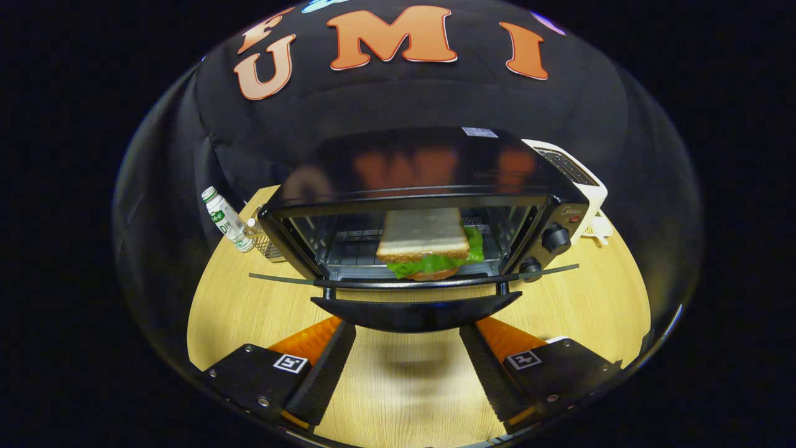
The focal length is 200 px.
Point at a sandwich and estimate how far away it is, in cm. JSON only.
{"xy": [430, 244], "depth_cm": 21.4}
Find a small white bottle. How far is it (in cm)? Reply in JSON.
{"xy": [233, 232], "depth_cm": 32.1}
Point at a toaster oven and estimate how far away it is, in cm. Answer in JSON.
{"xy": [485, 173], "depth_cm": 17.0}
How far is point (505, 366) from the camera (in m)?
0.063
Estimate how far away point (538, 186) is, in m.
0.153
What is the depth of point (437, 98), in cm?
44.5
